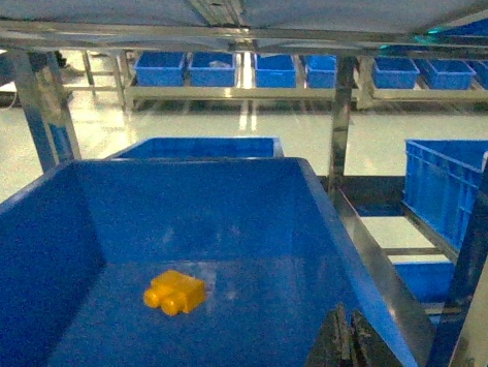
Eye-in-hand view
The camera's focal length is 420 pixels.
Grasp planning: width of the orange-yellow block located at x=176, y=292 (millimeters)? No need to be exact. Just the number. 70
